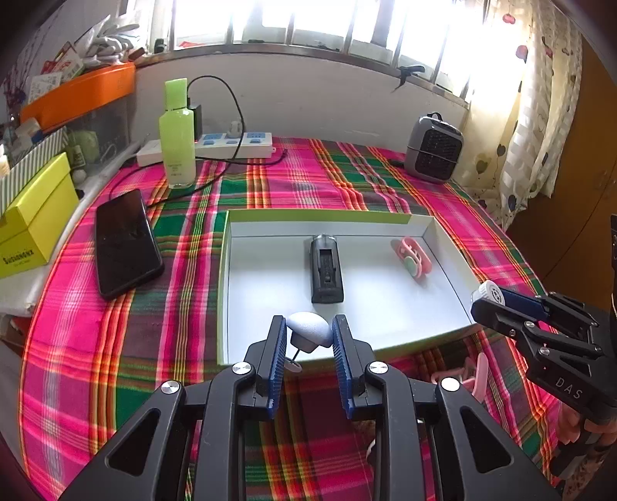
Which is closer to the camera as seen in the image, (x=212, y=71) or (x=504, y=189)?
(x=212, y=71)

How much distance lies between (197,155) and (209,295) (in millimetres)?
284

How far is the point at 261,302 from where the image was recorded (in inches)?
7.54

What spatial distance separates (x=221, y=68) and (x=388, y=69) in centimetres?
41.1

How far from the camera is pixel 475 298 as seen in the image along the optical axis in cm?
14.2

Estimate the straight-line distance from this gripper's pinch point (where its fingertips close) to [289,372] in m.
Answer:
0.048

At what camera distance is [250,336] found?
170mm

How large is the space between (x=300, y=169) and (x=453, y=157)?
318mm

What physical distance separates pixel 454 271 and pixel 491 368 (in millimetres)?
118

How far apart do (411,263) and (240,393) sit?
219mm

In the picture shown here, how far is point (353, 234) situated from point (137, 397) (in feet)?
0.860

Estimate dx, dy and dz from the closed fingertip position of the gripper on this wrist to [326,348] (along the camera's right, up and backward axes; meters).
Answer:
(0.014, -0.032, -0.043)

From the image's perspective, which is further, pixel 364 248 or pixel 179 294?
pixel 364 248

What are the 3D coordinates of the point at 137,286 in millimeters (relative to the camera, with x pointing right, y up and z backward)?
(-161, -23, -181)

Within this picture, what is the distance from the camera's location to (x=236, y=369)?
7.6cm

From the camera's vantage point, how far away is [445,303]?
22.0cm

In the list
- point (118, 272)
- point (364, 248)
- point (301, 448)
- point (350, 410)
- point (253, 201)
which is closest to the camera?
point (350, 410)

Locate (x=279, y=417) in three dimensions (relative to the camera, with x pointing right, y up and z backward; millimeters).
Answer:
(-19, -105, -135)

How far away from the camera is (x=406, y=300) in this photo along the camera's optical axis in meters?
0.216

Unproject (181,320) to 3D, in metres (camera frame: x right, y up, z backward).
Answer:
(-0.103, -0.048, -0.169)

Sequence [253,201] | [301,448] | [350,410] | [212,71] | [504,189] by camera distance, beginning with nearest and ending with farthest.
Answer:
[350,410]
[301,448]
[253,201]
[212,71]
[504,189]

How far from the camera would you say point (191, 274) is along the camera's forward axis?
0.202 metres

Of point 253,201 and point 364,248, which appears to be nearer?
point 364,248

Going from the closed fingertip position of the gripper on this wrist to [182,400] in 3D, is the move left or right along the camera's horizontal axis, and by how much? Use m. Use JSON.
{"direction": "left", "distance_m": 0.040}

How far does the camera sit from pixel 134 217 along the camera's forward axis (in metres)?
0.220

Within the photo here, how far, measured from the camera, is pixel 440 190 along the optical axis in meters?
0.424

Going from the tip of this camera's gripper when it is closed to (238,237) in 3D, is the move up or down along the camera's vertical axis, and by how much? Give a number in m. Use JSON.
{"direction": "up", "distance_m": 0.060}
